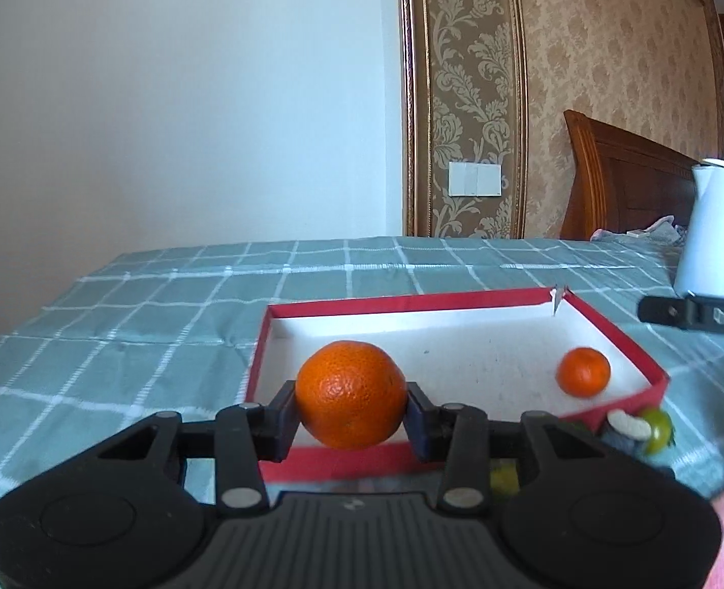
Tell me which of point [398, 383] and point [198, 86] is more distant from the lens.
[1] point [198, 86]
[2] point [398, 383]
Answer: 1
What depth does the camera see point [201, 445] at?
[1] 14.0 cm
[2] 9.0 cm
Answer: 2
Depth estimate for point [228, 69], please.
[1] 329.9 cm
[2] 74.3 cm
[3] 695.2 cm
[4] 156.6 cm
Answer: 2
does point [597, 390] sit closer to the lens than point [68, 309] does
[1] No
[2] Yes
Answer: 2
